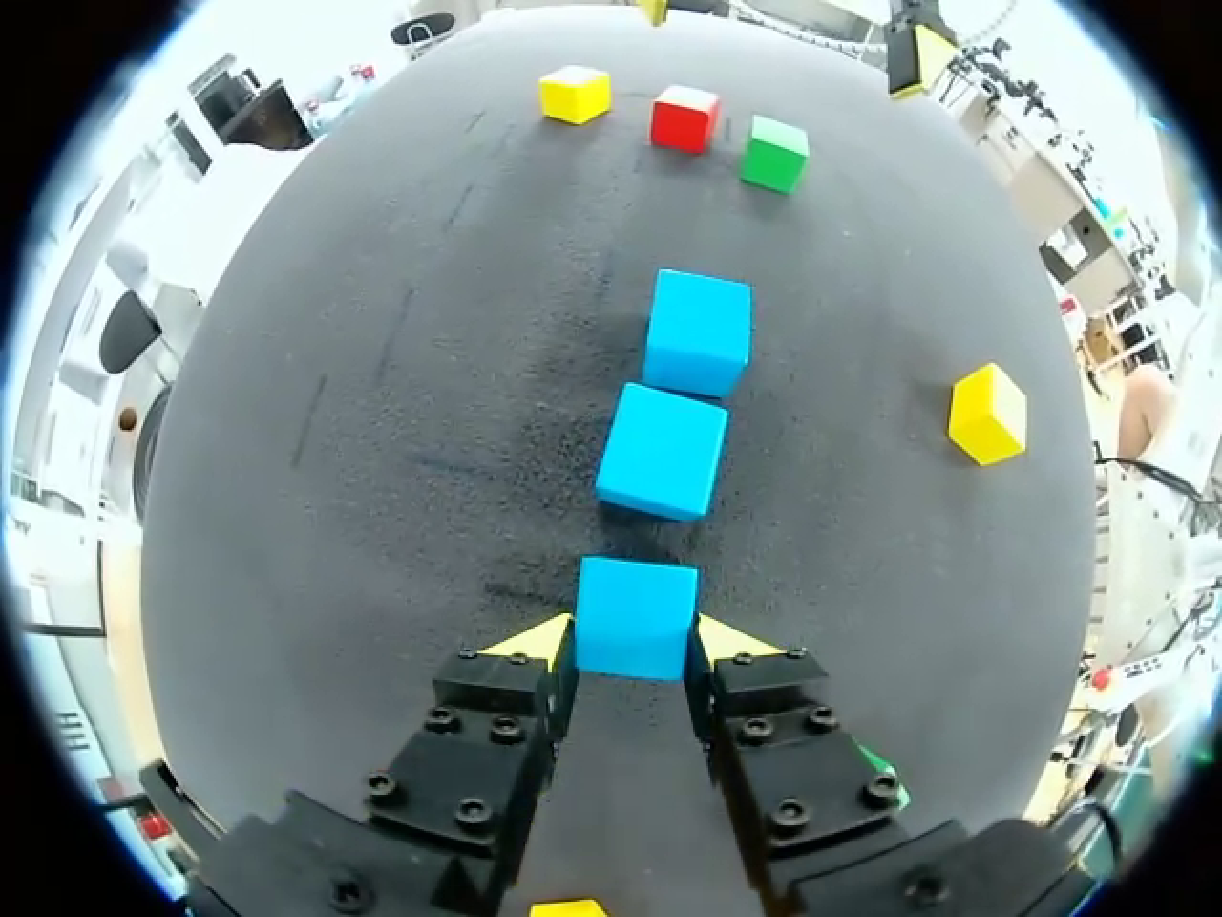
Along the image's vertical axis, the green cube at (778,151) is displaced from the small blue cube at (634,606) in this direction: up.
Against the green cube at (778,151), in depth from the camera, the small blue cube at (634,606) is closer.
